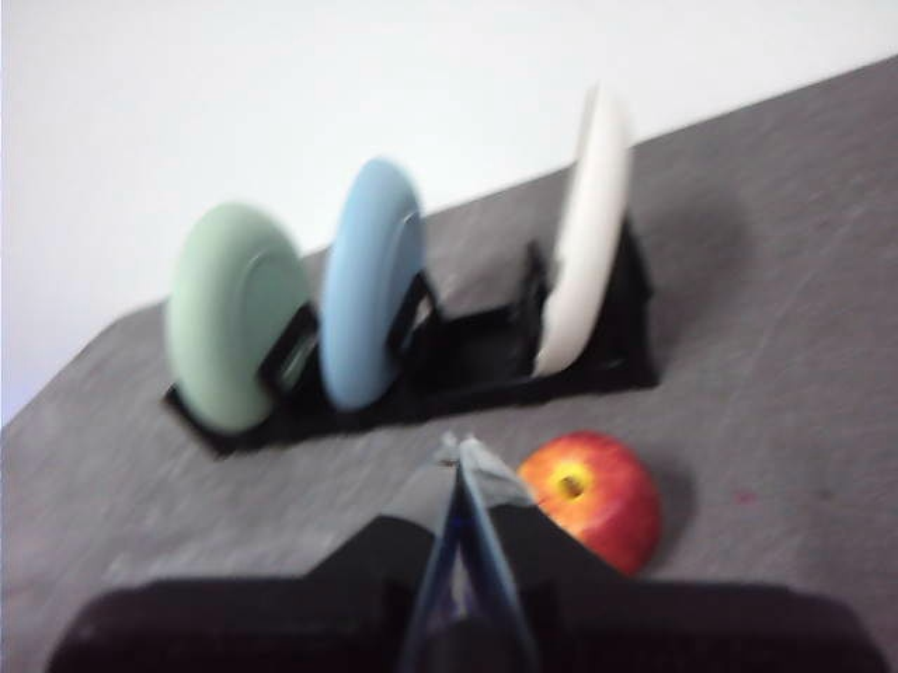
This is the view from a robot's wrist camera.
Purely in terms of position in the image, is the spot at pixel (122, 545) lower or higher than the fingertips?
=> lower
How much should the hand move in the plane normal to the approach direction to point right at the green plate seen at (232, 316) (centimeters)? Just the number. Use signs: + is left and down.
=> +16.8, +8.5
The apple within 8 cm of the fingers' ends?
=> no
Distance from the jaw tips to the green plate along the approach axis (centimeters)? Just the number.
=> 32.9
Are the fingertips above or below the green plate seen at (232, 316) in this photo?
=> below
